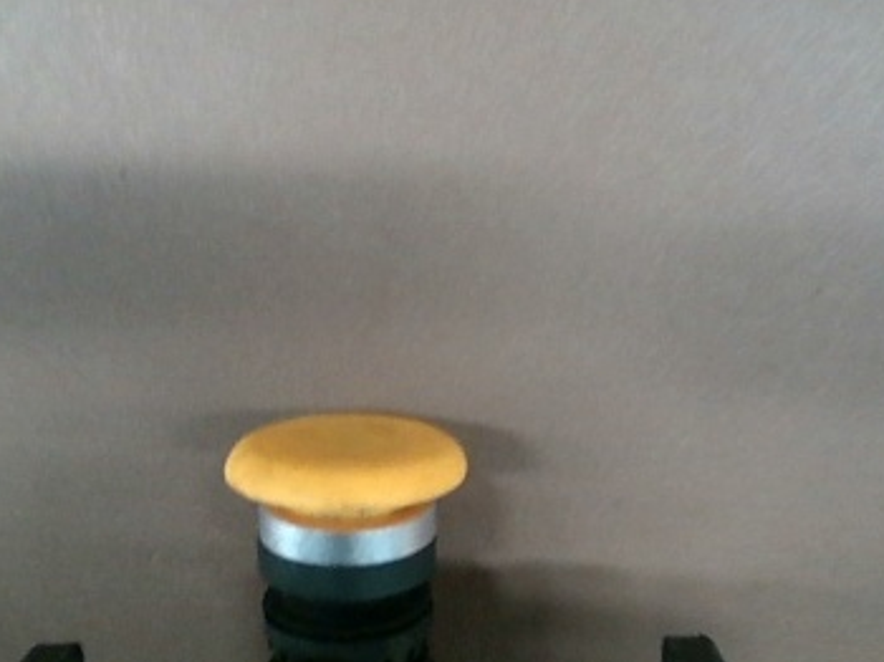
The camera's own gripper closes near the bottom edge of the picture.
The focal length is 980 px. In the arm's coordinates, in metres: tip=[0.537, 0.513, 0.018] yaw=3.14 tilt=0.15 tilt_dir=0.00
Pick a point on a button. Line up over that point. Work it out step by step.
Button: at (347, 660)
Where the gripper would land: (376, 655)
Gap right in the image ≈ -0.003 m
Gap up in the image ≈ 0.002 m
Image right, in the arm's axes = (cos(yaw), sin(yaw)) = (cos(3.14), sin(3.14)) = (-1.000, 0.002)
Image up, in the arm's axes = (-sin(yaw), cos(yaw)) = (-0.002, -1.000)
Move = gap right × image right + gap up × image up = -0.003 × (-1.000, 0.002) + 0.002 × (-0.002, -1.000) = (0.003, -0.002) m
Target = tip + move = (0.537, 0.513) + (0.003, -0.002) = (0.540, 0.511) m
Distance to move = √(0.003² + (-0.002)²) = 0.004 m
Lined up already (within 0.02 m)? 0.004 < 0.02, so yes
